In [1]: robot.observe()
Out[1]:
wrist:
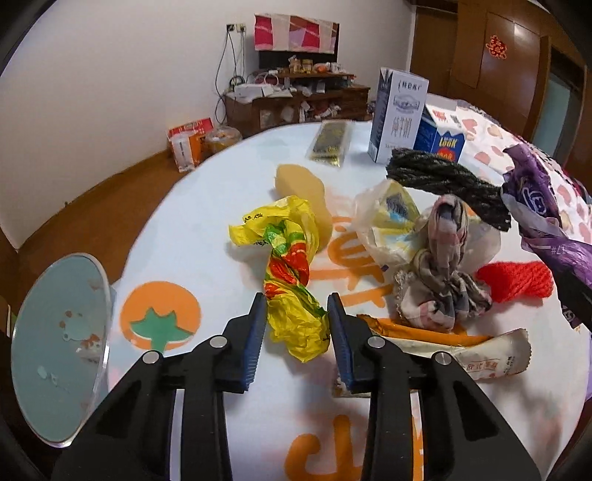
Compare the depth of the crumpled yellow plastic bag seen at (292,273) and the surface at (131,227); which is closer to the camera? The crumpled yellow plastic bag seen at (292,273)
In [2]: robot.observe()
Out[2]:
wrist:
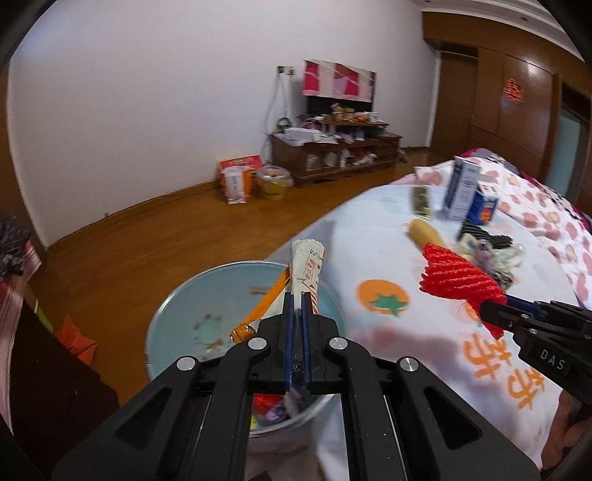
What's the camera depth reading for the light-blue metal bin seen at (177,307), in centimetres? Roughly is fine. 26 centimeters
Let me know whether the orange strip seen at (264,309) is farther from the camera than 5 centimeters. Yes
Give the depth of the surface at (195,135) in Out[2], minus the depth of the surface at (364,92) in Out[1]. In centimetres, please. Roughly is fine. -41 centimeters
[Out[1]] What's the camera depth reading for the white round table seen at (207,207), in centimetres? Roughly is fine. 20 centimeters
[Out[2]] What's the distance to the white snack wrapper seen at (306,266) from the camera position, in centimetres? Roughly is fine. 14 centimeters
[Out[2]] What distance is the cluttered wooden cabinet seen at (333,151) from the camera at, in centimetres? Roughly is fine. 190 centimeters
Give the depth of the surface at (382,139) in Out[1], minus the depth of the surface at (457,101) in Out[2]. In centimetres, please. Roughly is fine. -234 centimeters
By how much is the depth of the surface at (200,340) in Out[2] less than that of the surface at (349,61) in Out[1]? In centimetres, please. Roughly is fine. 179 centimeters
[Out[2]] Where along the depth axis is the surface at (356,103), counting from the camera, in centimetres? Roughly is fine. 205 centimeters
